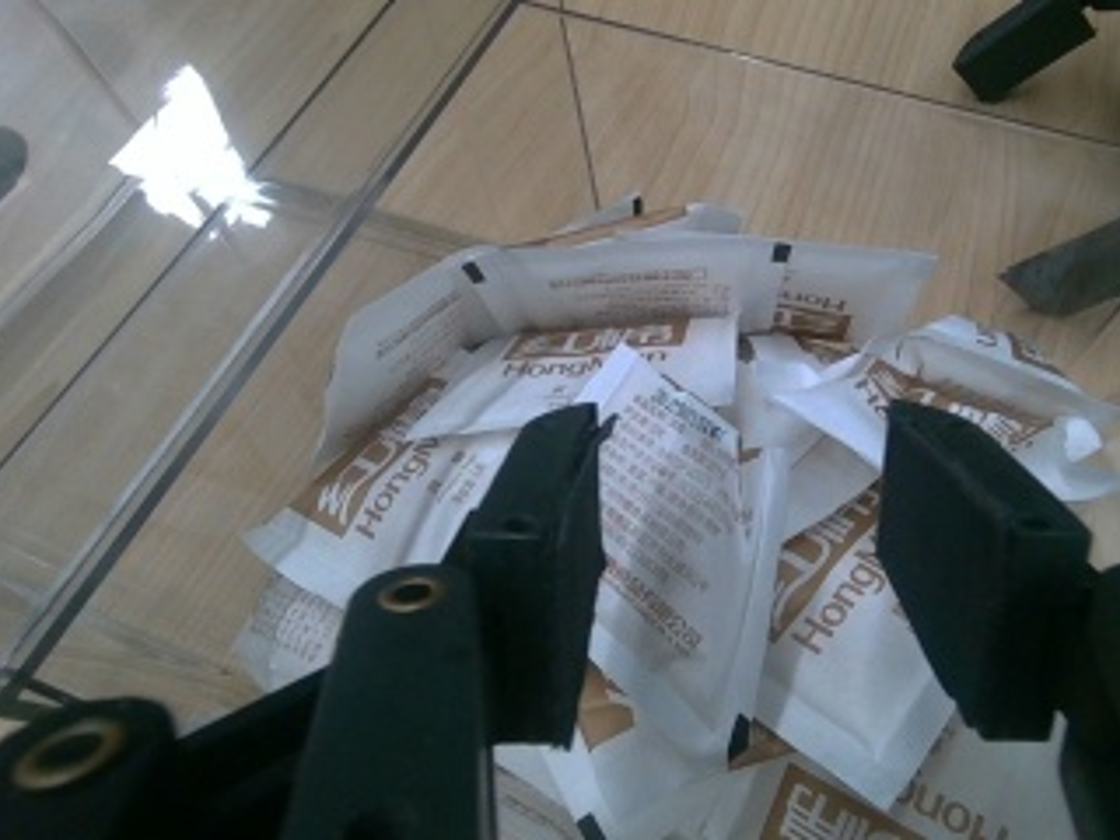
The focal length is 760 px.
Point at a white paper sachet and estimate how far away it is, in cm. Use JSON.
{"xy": [684, 589], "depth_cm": 12.7}
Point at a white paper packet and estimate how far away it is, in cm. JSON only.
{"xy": [533, 372], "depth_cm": 16.9}
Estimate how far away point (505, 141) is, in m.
0.18
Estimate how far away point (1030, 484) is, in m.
0.08
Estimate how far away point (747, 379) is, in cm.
16.0
